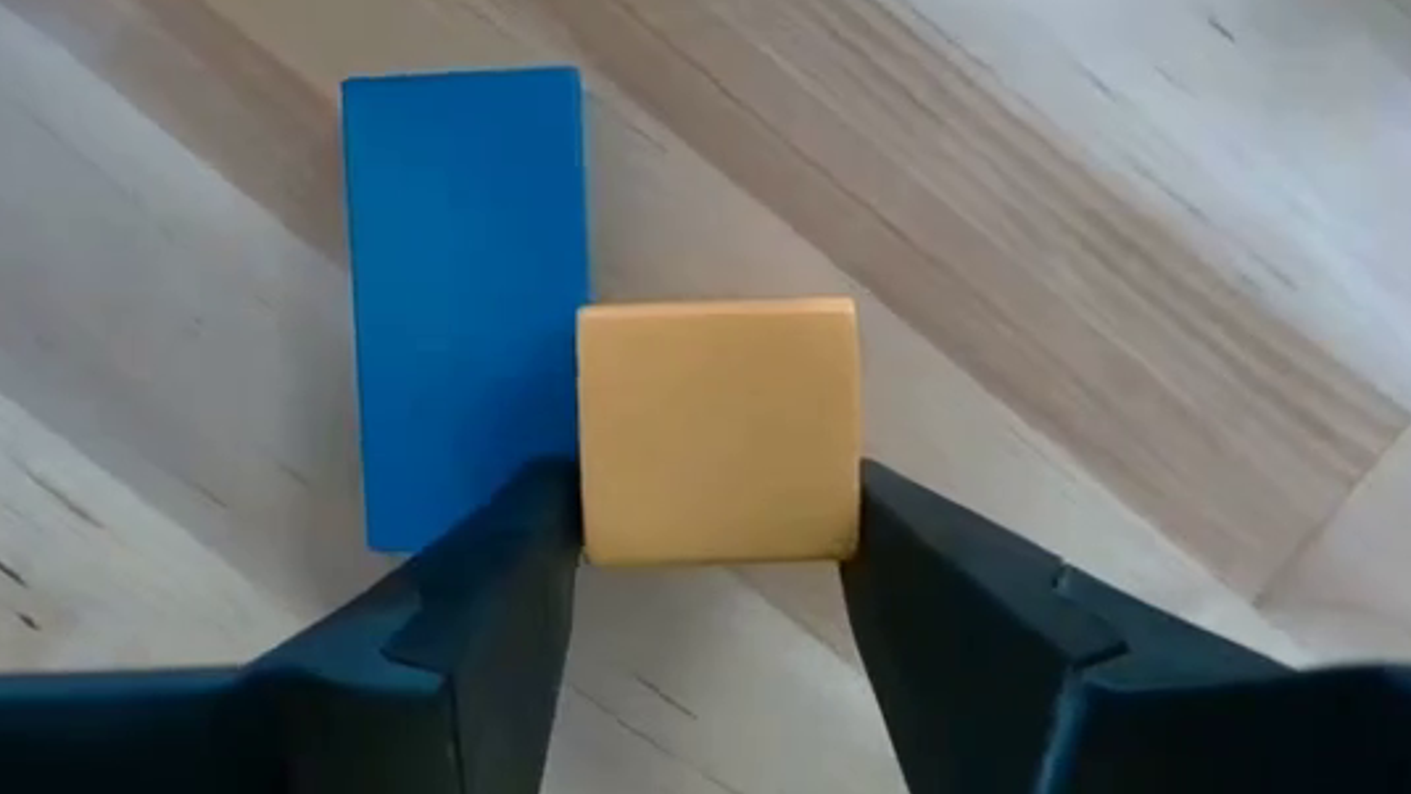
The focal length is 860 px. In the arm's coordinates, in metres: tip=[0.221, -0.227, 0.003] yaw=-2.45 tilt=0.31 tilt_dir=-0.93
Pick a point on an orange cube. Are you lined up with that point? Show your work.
Orange cube: pixel (716, 431)
Where the gripper would land: (716, 491)
Offset right in the image ≈ -0.002 m
Offset up in the image ≈ 0.010 m
Image right, in the arm's axes = (cos(yaw), sin(yaw)) = (cos(-2.45), sin(-2.45)) = (-0.770, -0.638)
Image up, in the arm's axes = (-sin(yaw), cos(yaw)) = (0.638, -0.770)
Move = offset right · image right + offset up · image up = -0.002 · (-0.770, -0.638) + 0.010 · (0.638, -0.770) = (0.008, -0.006) m
Goal = tip + move = (0.221, -0.227) + (0.008, -0.006) = (0.229, -0.233) m
Length of the move = √(0.008² + (-0.006)²) = 0.010 m
Lined up (within 0.02 m)? 0.010 < 0.02, so yes
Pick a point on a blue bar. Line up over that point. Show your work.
Blue bar: pixel (465, 302)
Where the gripper would land: (716, 491)
Offset right in the image ≈ -0.031 m
Offset up in the image ≈ 0.024 m
Image right, in the arm's axes = (cos(yaw), sin(yaw)) = (cos(-2.45), sin(-2.45)) = (-0.770, -0.638)
Image up, in the arm's axes = (-sin(yaw), cos(yaw)) = (0.638, -0.770)
Move = offset right · image right + offset up · image up = -0.031 · (-0.770, -0.638) + 0.024 · (0.638, -0.770) = (0.039, 0.001) m
Goal = tip + move = (0.221, -0.227) + (0.039, 0.001) = (0.260, -0.226) m
Length of the move = √(0.039² + 0.001²) = 0.039 m
Already lined up (within 0.02 m)? 0.039 ≥ 0.02, so no
